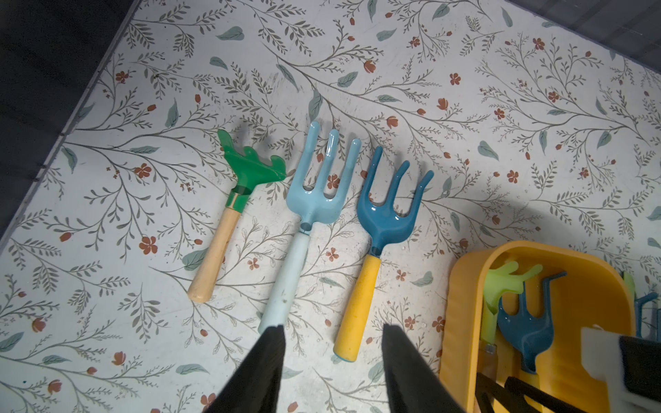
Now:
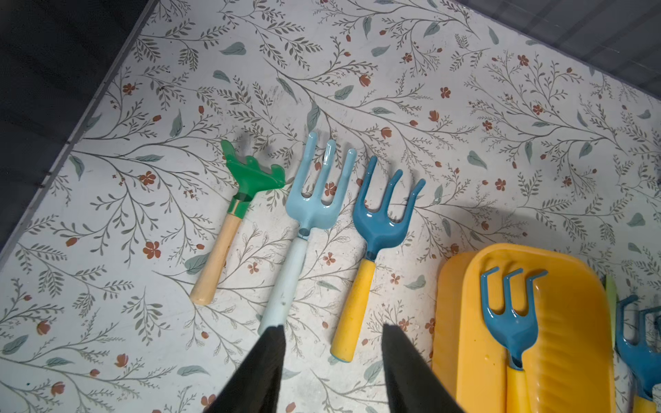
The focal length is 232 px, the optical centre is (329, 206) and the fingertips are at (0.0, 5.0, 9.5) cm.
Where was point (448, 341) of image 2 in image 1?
[460, 341]
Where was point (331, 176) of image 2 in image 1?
[333, 167]
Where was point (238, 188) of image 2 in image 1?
[237, 181]
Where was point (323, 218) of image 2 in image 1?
[325, 212]
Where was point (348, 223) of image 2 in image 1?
[352, 217]
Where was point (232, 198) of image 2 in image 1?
[231, 191]
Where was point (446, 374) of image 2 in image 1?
[456, 375]
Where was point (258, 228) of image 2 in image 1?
[258, 223]
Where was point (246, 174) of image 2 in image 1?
[245, 166]
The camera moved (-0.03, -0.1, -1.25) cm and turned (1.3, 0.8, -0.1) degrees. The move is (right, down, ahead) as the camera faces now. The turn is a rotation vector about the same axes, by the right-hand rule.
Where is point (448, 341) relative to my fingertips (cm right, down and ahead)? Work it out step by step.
Same point in image 1: (460, 341)
Lens distortion: small
Corrected for the turn = (460, 341) rotated by (-1.3, -0.8, 0.1) degrees = (457, 347)
Shift in x = 457 − 448 = 9 px, too small to triangulate
Depth by eye ≈ 23.8 cm
Right of the camera ≈ 12.2 cm
Down from the camera ≈ 13.0 cm
Offset = (right, down, depth) − fingertips = (12.2, 13.0, 23.8) − (0.0, 5.0, 9.5) = (12.2, 8.0, 14.3) cm
Is that point where the fingertips would close? no
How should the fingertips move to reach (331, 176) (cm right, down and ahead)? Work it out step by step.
Same point in image 1: (333, 167)
Lens distortion: small
Corrected for the turn = (333, 167) rotated by (-1.3, -0.8, 0.1) degrees = (330, 172)
Shift in y = 172 − 176 = -4 px, too small to triangulate
Depth by eye ≈ 28.8 cm
Right of the camera ≈ 0.1 cm
Down from the camera ≈ -3.5 cm
Offset = (right, down, depth) − fingertips = (0.1, -3.5, 28.8) − (0.0, 5.0, 9.5) = (0.1, -8.5, 19.3) cm
Is that point where the fingertips would close? no
